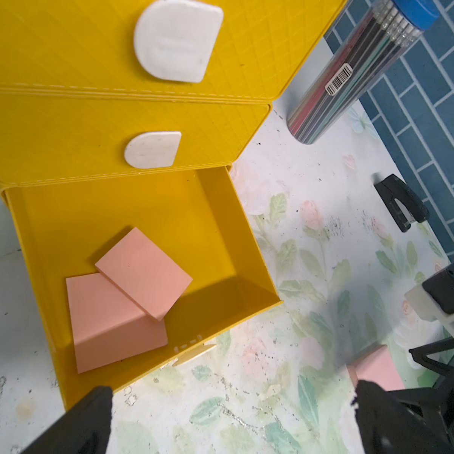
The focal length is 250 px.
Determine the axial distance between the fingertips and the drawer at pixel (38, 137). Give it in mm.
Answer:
87
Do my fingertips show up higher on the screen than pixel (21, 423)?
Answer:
yes
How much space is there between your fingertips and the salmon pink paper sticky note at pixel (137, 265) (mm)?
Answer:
182
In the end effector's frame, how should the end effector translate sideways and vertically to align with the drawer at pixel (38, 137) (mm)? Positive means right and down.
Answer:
-107, -74
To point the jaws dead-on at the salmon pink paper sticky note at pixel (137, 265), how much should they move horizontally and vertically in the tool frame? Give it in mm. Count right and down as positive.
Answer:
-94, 42
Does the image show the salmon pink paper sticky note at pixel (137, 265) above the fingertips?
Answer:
yes
